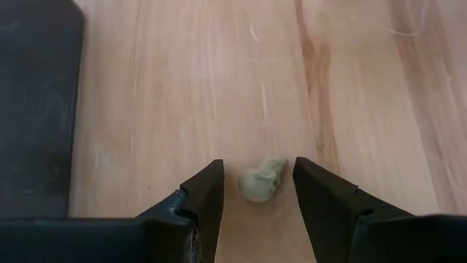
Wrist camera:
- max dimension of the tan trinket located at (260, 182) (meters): 0.020
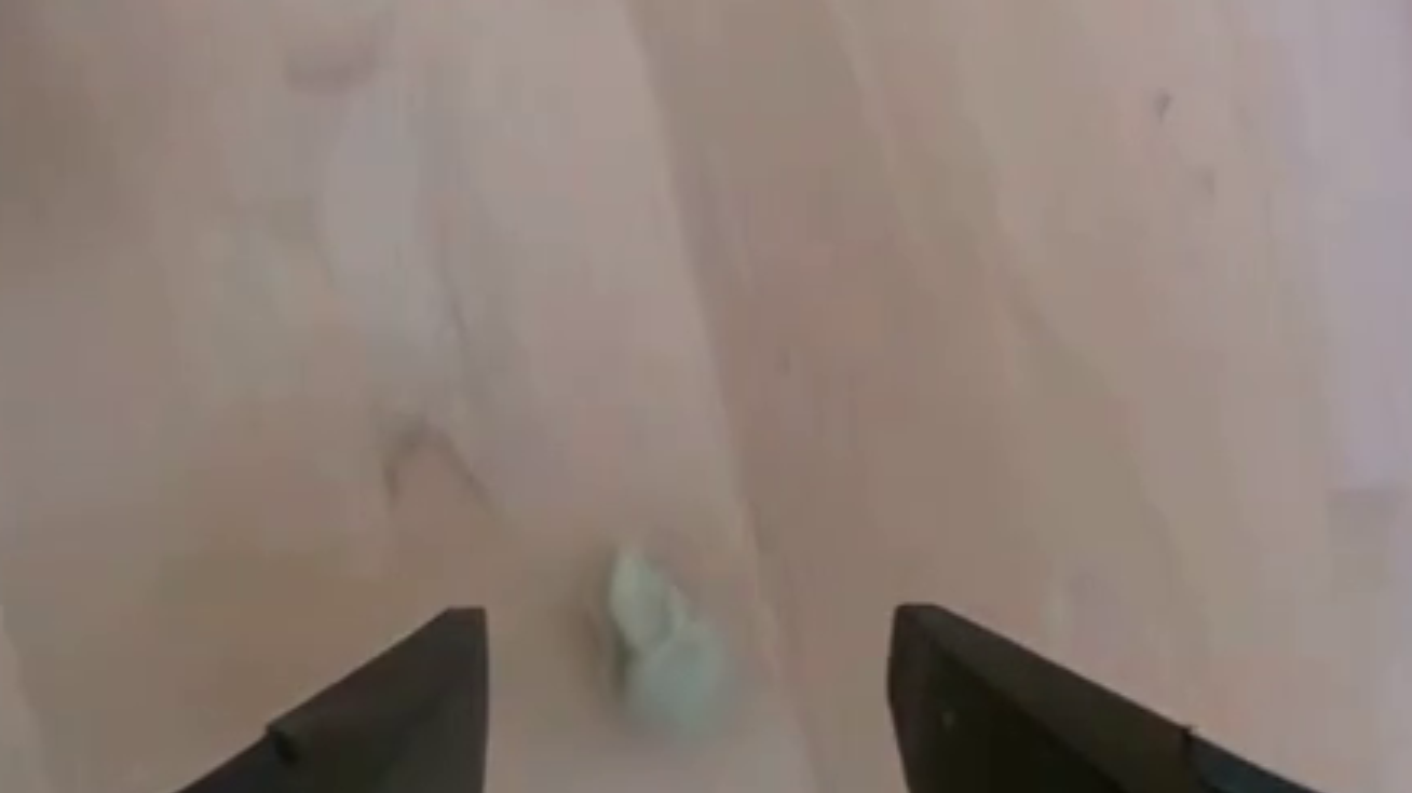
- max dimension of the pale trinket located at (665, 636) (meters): 0.024
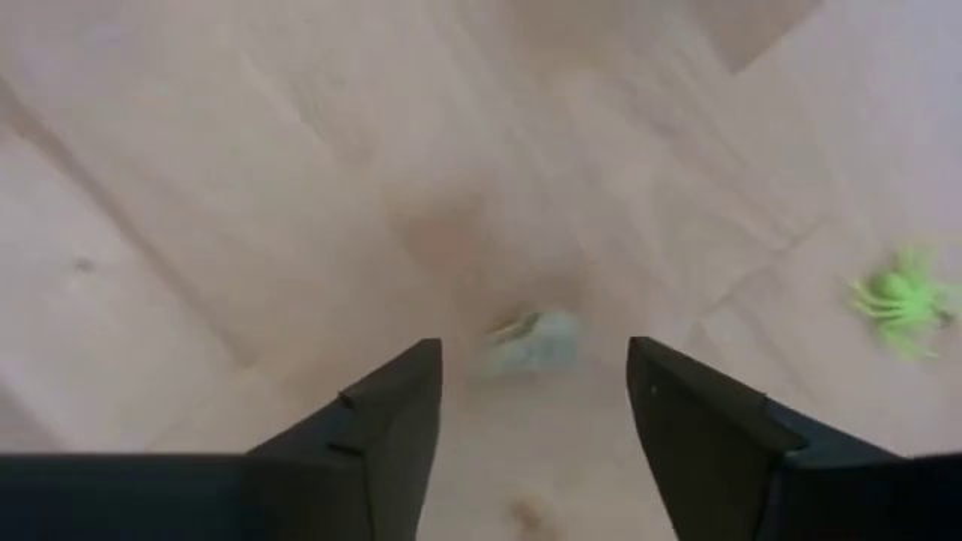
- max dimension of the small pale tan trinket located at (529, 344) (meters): 0.025
